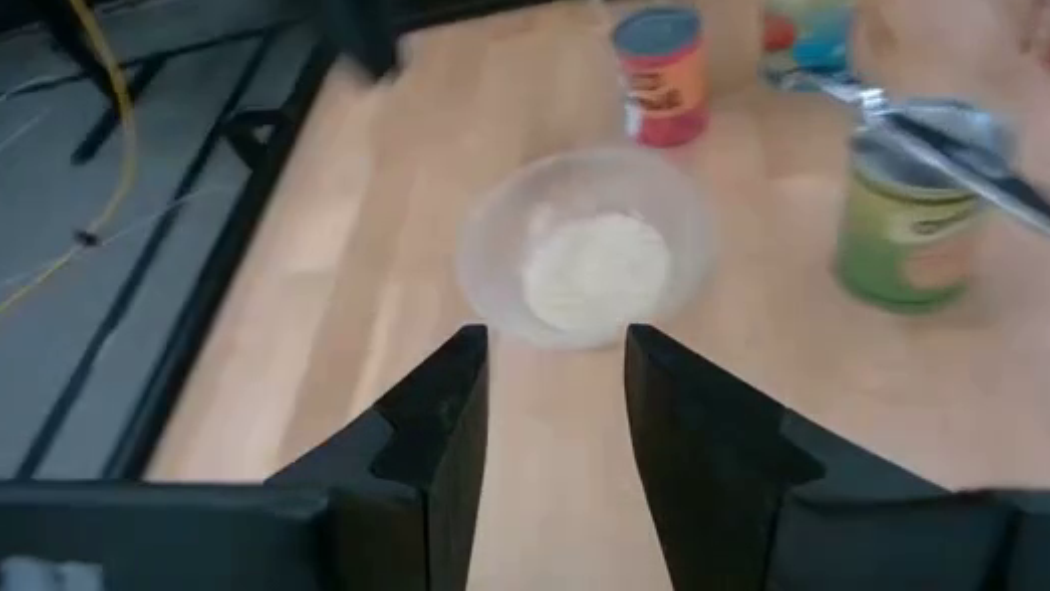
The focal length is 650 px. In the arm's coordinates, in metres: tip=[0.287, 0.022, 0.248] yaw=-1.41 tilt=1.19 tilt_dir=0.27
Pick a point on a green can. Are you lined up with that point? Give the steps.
Green can: at (914, 216)
Where the gripper would land if lowered vertically: below the image
Error right in the image ≈ 0.154 m
Error up in the image ≈ 0.164 m
Image right, in the arm's axes = (cos(yaw), sin(yaw)) = (cos(-1.41), sin(-1.41)) = (0.160, -0.987)
Image up, in the arm's axes = (-sin(yaw), cos(yaw)) = (0.987, 0.160)
Move = error right × image right + error up × image up = 0.154 × (0.160, -0.987) + 0.164 × (0.987, 0.160) = (0.187, -0.126) m
Target = tip + move = (0.287, 0.022) + (0.187, -0.126) = (0.474, -0.104) m
Distance to move = √(0.187² + (-0.126)²) = 0.225 m
Lined up (within 0.02 m)? 0.225 ≥ 0.02, so no
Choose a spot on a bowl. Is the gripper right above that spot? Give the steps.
Bowl: at (593, 181)
Where the gripper would land if lowered vertically: below the image
Error right in the image ≈ 0.007 m
Error up in the image ≈ 0.293 m
Image right, in the arm's axes = (cos(yaw), sin(yaw)) = (cos(-1.41), sin(-1.41)) = (0.160, -0.987)
Image up, in the arm's axes = (-sin(yaw), cos(yaw)) = (0.987, 0.160)
Move = error right × image right + error up × image up = 0.007 × (0.160, -0.987) + 0.293 × (0.987, 0.160) = (0.290, 0.040) m
Target = tip + move = (0.287, 0.022) + (0.290, 0.040) = (0.577, 0.062) m
Distance to move = √(0.290² + 0.040²) = 0.293 m
Lined up (within 0.02 m)? 0.293 ≥ 0.02, so no
